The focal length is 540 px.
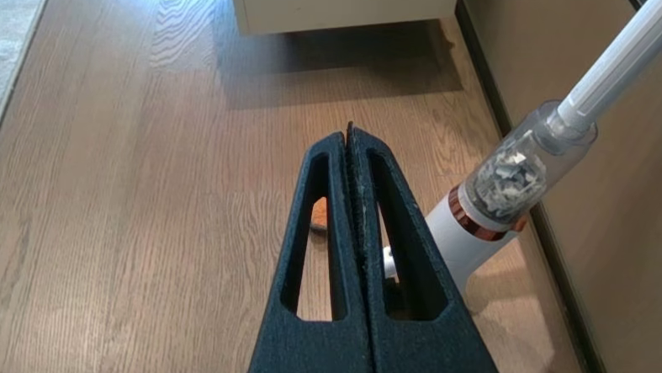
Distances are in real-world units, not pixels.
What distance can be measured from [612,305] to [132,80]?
0.884m

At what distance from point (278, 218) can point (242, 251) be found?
7.8cm

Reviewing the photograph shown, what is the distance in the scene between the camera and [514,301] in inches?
30.32

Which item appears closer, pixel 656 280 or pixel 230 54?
pixel 656 280

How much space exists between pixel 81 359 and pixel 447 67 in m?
0.796

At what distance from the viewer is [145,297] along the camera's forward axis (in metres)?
0.770

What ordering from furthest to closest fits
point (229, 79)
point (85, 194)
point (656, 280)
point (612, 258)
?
point (229, 79), point (85, 194), point (612, 258), point (656, 280)

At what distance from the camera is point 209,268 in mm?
795

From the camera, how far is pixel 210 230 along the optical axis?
834 mm

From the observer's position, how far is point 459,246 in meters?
0.597

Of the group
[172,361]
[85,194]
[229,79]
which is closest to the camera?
[172,361]

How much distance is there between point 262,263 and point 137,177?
27.7 centimetres

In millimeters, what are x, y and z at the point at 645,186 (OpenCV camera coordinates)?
(320, -1, 566)

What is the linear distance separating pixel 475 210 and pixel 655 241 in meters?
0.178

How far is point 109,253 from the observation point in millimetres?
813

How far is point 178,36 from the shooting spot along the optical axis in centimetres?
110.8

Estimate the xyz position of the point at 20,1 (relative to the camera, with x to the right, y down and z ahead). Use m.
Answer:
(-0.717, -0.427, 1.185)

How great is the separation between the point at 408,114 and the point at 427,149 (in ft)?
0.283

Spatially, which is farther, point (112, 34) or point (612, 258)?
point (112, 34)

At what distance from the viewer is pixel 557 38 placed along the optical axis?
700mm

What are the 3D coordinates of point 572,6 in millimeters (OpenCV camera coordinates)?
(289, -218, 657)

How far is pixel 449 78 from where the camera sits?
1025 mm

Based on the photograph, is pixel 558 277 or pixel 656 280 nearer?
pixel 656 280
